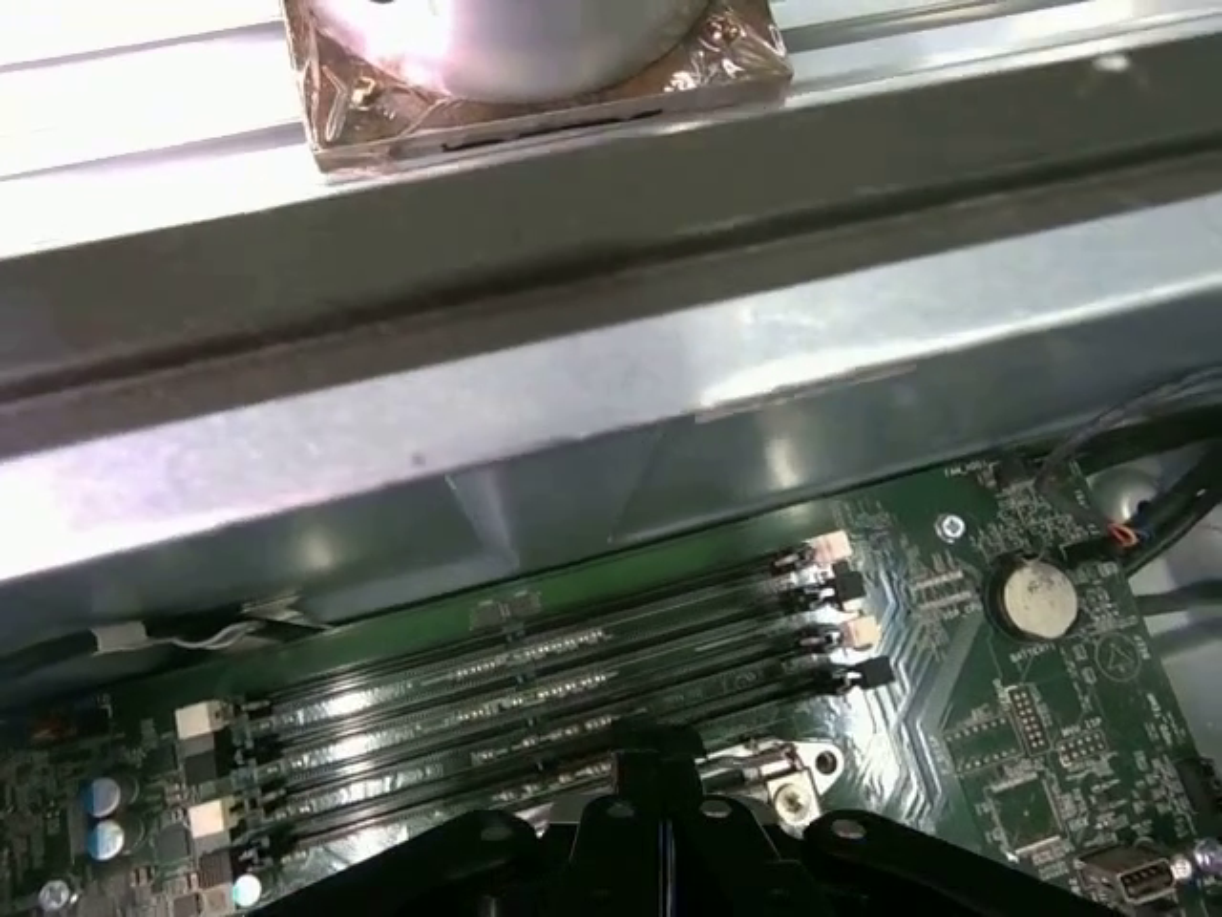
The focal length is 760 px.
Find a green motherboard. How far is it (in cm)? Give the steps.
Location: (1020, 734)
Edge pixels: (108, 689), (1168, 685)
Apparent size = sqrt((1168 - 108)^2 + (689 - 685)^2) = 1060 px
Real size: about 27.2 cm
Distance from the camera = focal length * real size / apparent size = 760 * 27.2 / 1060 = 19.5 cm
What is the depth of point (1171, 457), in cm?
23.3
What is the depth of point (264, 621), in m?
0.17
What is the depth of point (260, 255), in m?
0.05
